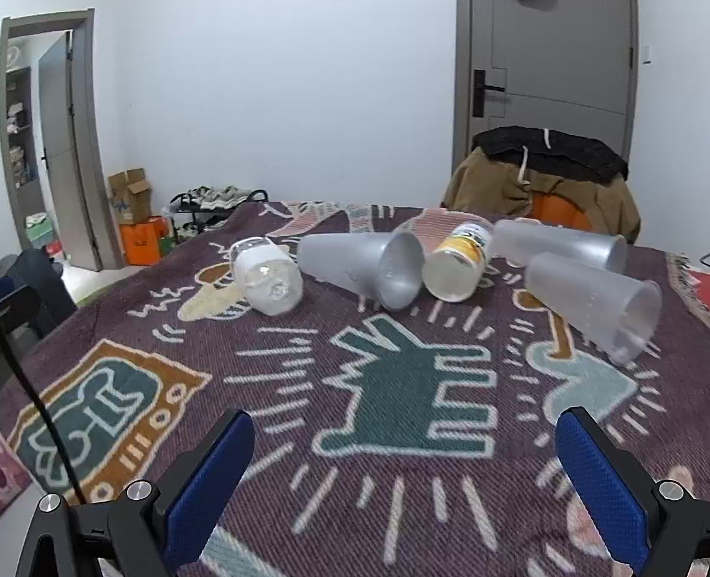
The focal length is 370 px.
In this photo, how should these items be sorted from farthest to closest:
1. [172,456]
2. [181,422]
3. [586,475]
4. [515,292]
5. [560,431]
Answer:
[515,292]
[181,422]
[172,456]
[560,431]
[586,475]

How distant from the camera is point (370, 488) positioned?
0.706ft

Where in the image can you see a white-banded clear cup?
[268, 277]

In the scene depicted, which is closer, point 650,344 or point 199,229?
point 650,344

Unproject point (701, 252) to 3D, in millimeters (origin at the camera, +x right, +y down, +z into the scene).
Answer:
(1074, -132, 781)

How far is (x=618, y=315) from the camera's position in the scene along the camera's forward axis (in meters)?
0.26

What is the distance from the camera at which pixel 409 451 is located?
23.9cm

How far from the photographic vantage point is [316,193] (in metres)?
2.00

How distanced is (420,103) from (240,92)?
3.308 ft

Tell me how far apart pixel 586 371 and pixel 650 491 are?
0.28 m

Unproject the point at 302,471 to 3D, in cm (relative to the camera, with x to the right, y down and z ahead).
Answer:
(-3.9, 12.4, 23.0)

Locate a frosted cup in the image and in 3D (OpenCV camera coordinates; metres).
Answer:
(364, 268), at (0.010, -0.020, 0.378)

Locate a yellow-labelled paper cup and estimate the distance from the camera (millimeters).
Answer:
(458, 261), 388 millimeters

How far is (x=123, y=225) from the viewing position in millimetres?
2405

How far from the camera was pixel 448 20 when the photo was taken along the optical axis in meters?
1.38

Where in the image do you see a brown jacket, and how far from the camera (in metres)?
(540, 181), 0.995 metres

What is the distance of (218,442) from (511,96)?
1.83 m

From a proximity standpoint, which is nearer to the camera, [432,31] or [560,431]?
[560,431]

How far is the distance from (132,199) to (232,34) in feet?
4.33

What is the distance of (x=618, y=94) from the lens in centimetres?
126.2

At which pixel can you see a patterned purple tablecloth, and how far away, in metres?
(398, 374), 0.313 metres

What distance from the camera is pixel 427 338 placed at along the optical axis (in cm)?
35.6
